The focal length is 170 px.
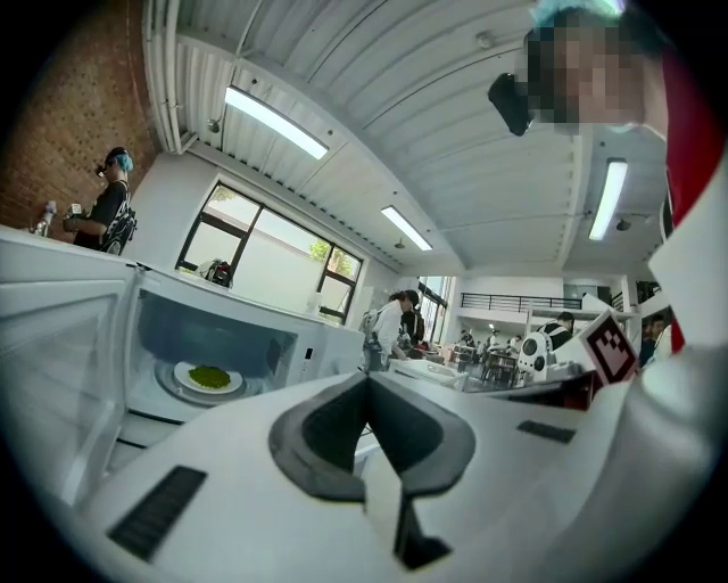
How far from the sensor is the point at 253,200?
234.0 centimetres

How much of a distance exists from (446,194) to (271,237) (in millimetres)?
2665

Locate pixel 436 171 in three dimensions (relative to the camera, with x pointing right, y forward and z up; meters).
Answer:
(0.741, 1.526, 1.246)

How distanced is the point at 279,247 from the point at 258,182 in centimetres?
109.1

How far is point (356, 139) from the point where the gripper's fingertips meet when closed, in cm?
178.4

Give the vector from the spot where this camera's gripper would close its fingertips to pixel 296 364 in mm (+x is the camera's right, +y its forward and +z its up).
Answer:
(-133, 171, -82)

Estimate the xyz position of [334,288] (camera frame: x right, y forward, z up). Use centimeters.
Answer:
(-61.8, 339.6, 1.5)

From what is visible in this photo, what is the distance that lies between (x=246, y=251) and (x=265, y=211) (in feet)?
2.460

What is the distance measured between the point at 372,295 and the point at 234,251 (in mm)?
2466

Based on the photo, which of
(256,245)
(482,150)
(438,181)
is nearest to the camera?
(482,150)

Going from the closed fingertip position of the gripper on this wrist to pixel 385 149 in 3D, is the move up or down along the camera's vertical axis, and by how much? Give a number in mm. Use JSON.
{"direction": "up", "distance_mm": 1462}

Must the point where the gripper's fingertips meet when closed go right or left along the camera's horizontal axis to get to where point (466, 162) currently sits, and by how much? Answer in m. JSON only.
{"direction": "right", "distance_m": 0.980}

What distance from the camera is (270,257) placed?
8.515ft

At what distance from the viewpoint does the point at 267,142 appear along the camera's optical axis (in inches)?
60.94

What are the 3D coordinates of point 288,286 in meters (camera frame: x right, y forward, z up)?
(-1.336, 2.808, 0.052)

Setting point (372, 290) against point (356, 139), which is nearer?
point (356, 139)

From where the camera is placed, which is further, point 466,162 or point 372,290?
point 372,290

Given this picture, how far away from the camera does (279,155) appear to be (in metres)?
1.744

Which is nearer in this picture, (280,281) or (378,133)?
(378,133)

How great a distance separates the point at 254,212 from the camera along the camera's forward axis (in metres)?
2.389

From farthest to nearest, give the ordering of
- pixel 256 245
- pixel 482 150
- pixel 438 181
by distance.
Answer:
pixel 256 245 > pixel 438 181 > pixel 482 150

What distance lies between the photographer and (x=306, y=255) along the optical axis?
9.837ft

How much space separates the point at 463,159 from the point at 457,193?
1.436ft

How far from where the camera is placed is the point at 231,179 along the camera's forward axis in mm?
1919

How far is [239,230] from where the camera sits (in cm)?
226.6

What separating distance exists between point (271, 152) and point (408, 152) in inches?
67.50

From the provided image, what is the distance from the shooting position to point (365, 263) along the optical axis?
3674 mm
